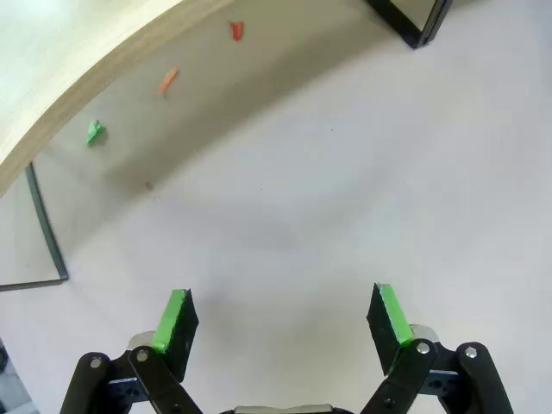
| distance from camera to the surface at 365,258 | 22.9 cm |
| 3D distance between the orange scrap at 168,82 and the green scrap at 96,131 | 8.8 cm |
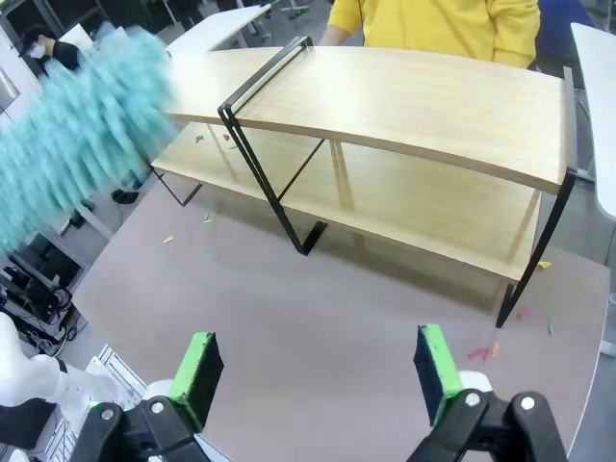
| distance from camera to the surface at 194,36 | 189.3 cm |
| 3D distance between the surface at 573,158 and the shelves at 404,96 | 20.1 cm |
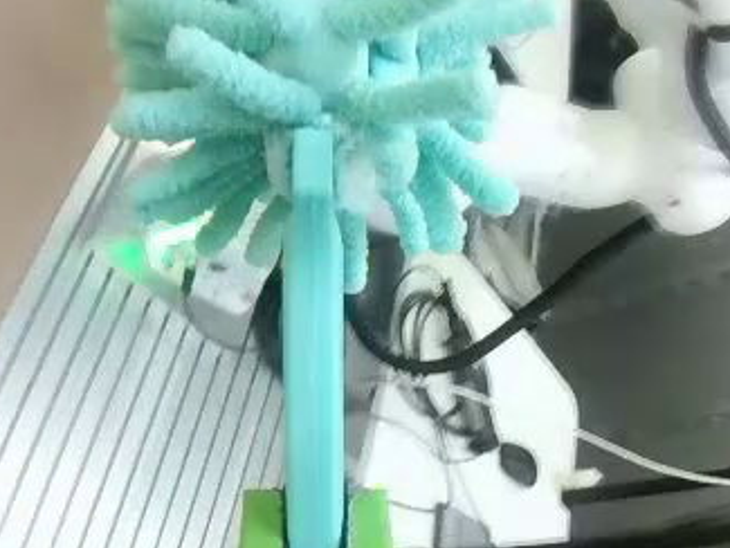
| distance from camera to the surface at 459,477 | 113.8 cm |
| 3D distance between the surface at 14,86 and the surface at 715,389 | 269.9 cm |
